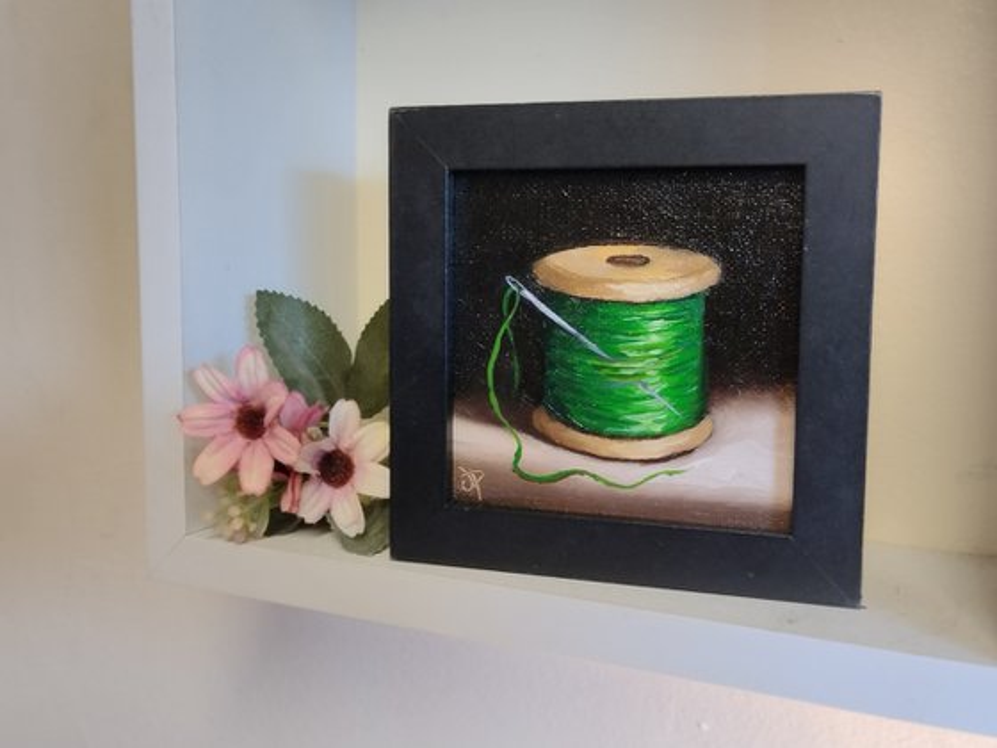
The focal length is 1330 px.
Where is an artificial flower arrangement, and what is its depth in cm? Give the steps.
Location: (298, 428)
Opposite edges: (294, 529), (299, 300)
Span in the image = √((299 − 294)² + (529 − 300)²) = 229 px
Physical span ≈ 6.9 cm
Depth = focal length × physical span / span in the image = 1330 × 6.9 / 229 = 40.1 cm
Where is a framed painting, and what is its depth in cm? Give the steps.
Location: (636, 341)
Opposite edges: (543, 105), (736, 593)
Span in the image = √((736 − 543)² + (593 − 105)²) = 525 px
Physical span ≈ 14.7 cm
Depth = focal length × physical span / span in the image = 1330 × 14.7 / 525 = 37.2 cm
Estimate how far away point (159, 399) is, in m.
0.398
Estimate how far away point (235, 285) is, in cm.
41.8
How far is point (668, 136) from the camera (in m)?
0.362
